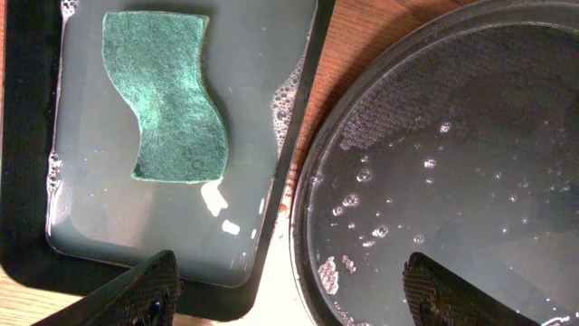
**Tell me whether the green scouring cloth near x=167, y=95 is left or right of the end effector.**
left

**Tell me whether the dark-green rectangular tray near x=26, y=225 is left or right of the end effector.**
left

**Tell me whether the black tray near x=163, y=226 is left or right of the end effector.**
left

**In the direction the fingers point, how far is the black tray near x=163, y=226 ahead of the jaws?**
approximately 12.5 centimeters

**Forward distance along the gripper's pointing direction, fingertips to the green scouring cloth near x=167, y=95?**
approximately 12.7 centimeters

